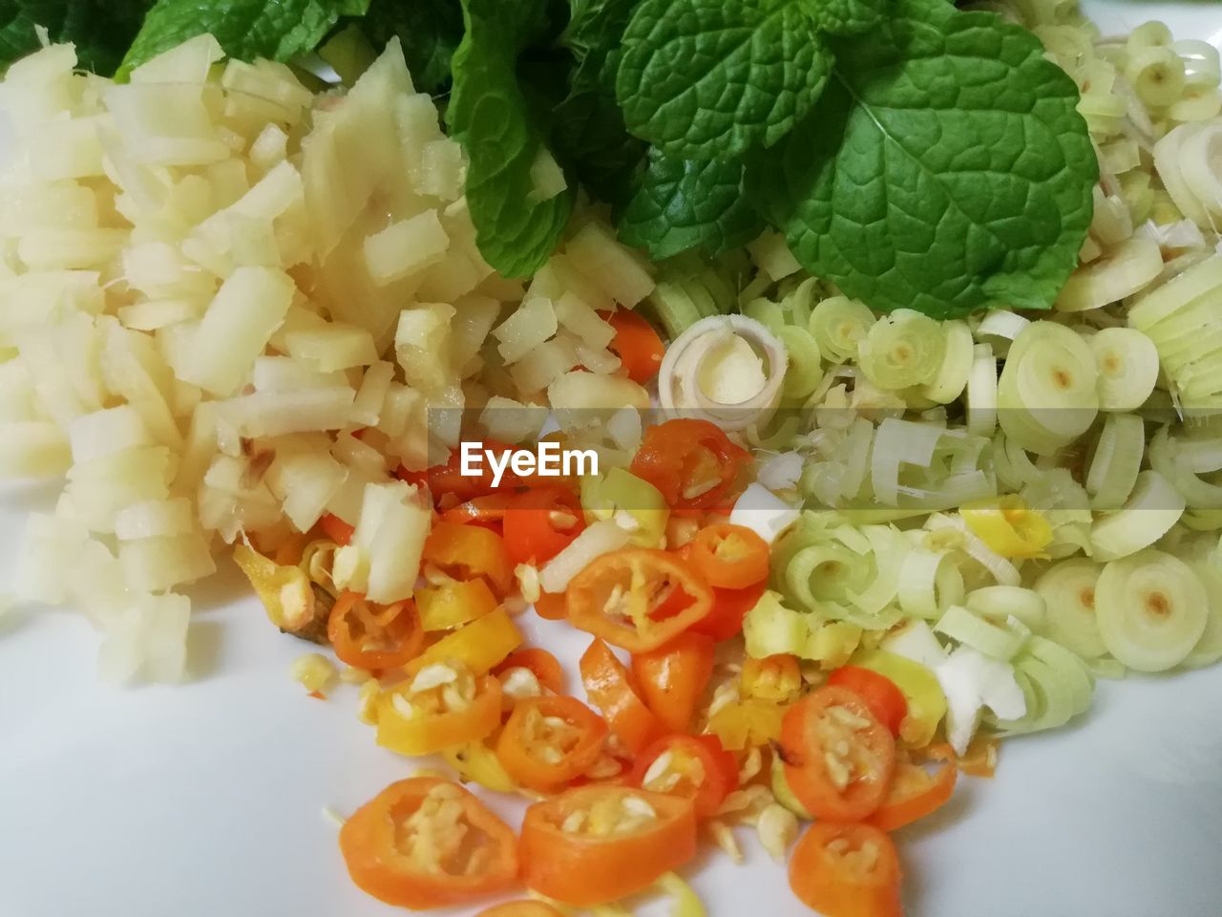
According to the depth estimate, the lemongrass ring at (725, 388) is 13cm from the camera.
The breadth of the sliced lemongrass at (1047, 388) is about 1cm.
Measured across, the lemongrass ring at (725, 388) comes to 1cm.
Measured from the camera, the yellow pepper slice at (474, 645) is 11cm away.
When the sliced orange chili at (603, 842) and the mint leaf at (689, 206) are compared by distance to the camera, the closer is the sliced orange chili.
